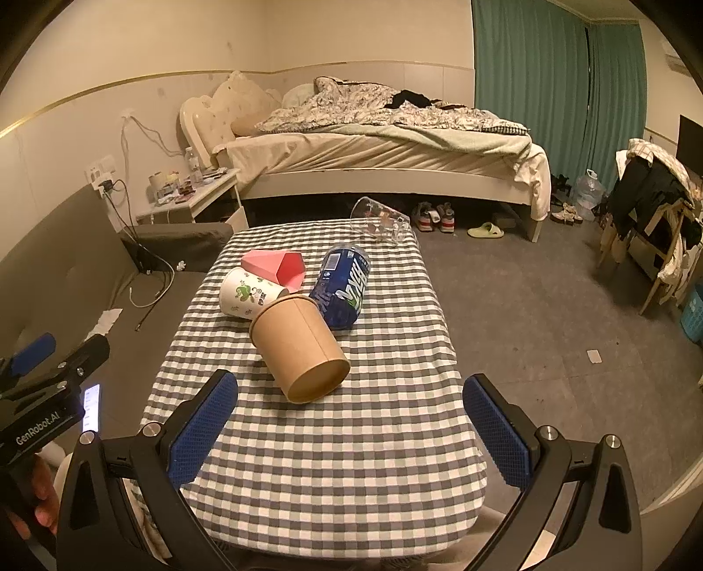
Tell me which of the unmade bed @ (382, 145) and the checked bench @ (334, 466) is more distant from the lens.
unmade bed

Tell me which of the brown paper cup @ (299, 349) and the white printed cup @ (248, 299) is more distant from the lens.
white printed cup

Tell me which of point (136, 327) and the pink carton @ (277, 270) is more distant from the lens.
point (136, 327)

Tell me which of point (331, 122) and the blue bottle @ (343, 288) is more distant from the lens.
point (331, 122)

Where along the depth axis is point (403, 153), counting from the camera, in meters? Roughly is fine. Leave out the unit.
1.24

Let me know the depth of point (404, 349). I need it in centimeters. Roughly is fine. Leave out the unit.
32

